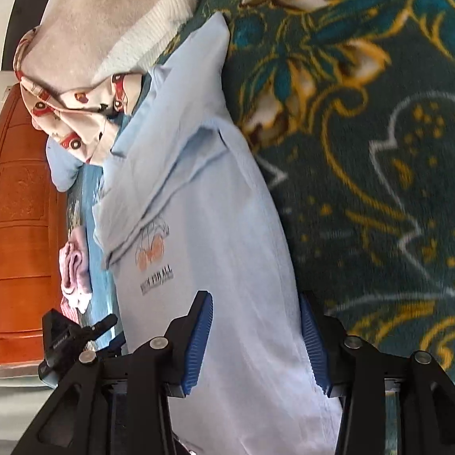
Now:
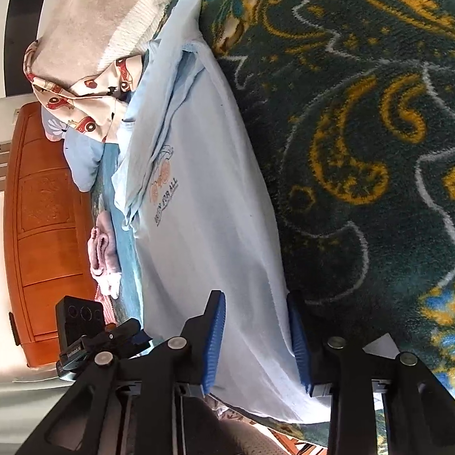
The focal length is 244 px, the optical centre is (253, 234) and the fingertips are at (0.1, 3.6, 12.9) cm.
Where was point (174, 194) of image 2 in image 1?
[167, 282]
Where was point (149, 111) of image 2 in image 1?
[144, 167]
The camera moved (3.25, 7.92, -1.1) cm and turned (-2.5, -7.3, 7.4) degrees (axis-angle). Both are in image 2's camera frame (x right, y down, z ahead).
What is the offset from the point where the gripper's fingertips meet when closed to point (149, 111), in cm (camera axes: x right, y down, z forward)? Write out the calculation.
Match in image 1: (144, 167)
Lens distortion: too large to triangulate
Estimated depth ≈ 24.5 cm
Right of the camera ≈ -12.3 cm
Down from the camera ≈ -14.6 cm
From the fingertips = (right, down, depth) − fingertips = (-12.3, -14.6, 24.5) − (0.1, 3.6, 12.9) = (-12.4, -18.2, 11.6) cm
Between the fingers? no
